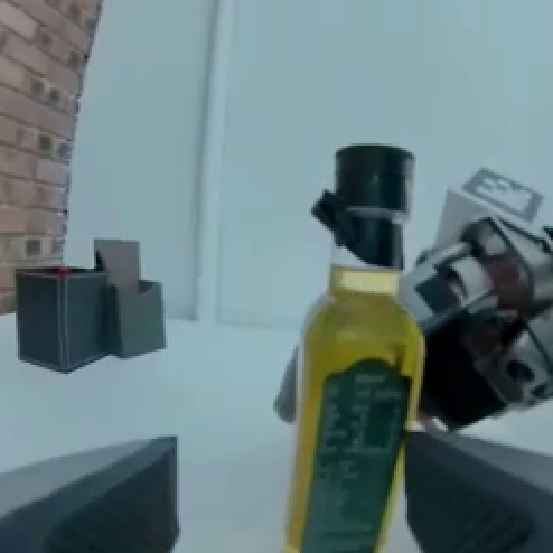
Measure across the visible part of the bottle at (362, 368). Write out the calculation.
Real span ≈ 4.7 cm
Opposite edges: (296, 364), (421, 372)
Span in pixels = √((421 - 296)² + (372 - 364)²) = 125 px
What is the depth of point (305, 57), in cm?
63.7
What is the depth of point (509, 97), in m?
0.58
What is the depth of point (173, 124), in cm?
67.7
